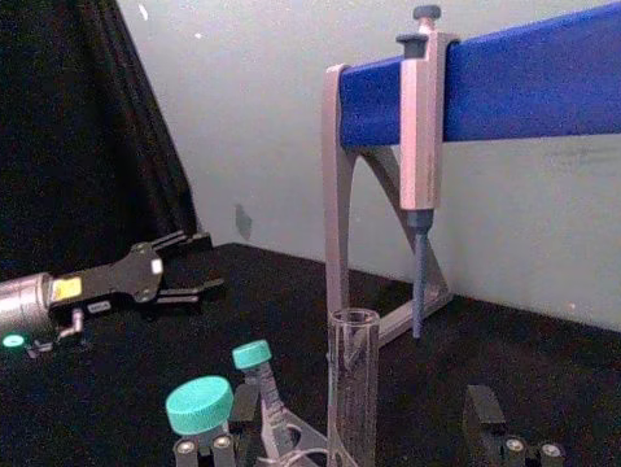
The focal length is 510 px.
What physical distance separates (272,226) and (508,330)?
495 millimetres

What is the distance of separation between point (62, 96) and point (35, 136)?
0.10 m

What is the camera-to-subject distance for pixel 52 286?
18.68 inches

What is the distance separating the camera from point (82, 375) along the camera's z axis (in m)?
0.63

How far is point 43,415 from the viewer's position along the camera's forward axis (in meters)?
0.56

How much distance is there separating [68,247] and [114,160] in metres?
0.20

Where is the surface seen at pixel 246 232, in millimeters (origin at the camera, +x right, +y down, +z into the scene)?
(-120, -1, 988)

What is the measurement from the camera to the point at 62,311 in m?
0.46

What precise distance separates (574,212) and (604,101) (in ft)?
0.63

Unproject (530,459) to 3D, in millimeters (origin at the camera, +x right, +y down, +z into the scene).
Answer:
(59, 60, 131)

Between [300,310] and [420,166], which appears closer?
[420,166]

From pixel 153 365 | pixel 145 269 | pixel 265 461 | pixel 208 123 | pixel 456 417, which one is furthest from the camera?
pixel 208 123

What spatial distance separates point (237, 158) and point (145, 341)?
36.4 cm

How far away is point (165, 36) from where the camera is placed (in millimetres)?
944

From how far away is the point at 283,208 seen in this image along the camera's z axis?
845 millimetres

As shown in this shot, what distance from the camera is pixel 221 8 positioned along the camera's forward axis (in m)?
0.76

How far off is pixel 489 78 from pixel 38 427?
1.772ft

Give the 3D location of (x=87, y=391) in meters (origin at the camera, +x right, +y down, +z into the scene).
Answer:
(-0.251, 0.178, 0.587)

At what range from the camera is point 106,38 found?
1040 mm

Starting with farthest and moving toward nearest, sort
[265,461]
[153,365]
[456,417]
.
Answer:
[153,365] → [456,417] → [265,461]

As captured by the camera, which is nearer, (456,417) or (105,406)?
(456,417)

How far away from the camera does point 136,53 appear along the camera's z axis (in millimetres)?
1063
